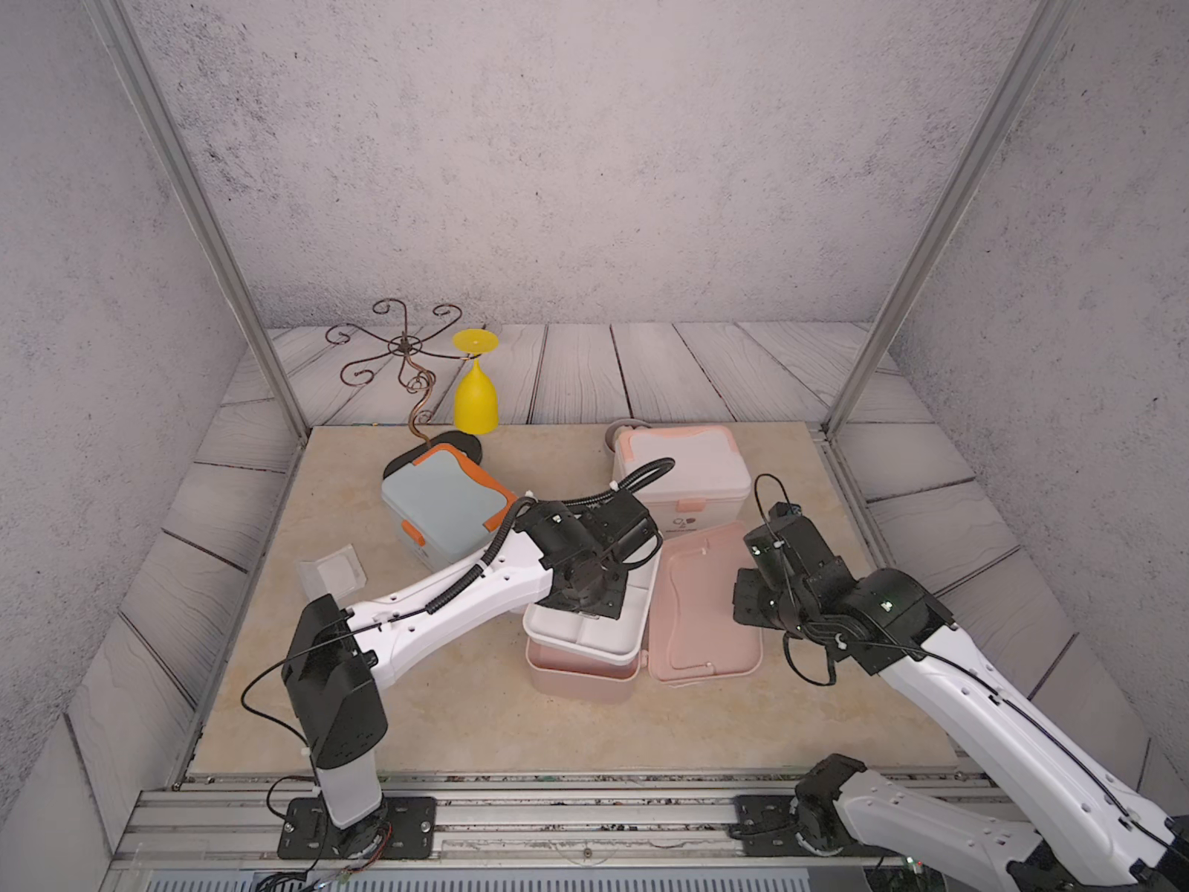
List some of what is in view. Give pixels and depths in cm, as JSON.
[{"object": "brown wire glass rack", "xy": [406, 346], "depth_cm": 92.4}, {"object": "grey round object behind box", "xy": [611, 427], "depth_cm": 114.6}, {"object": "yellow plastic wine glass", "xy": [477, 408], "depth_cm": 98.3}]
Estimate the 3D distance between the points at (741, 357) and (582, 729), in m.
0.77
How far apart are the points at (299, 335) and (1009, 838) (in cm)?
120.7
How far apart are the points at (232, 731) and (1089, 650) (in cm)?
115.9
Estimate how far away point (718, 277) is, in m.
1.01
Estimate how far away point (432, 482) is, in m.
0.94
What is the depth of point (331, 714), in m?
0.43
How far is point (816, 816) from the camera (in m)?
0.65
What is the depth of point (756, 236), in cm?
95.1
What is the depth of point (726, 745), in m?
0.82
